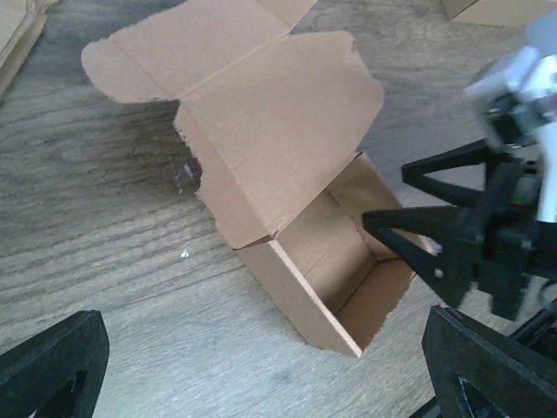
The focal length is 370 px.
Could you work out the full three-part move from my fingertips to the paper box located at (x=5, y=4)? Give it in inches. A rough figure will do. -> left 7, up 3, forward 8
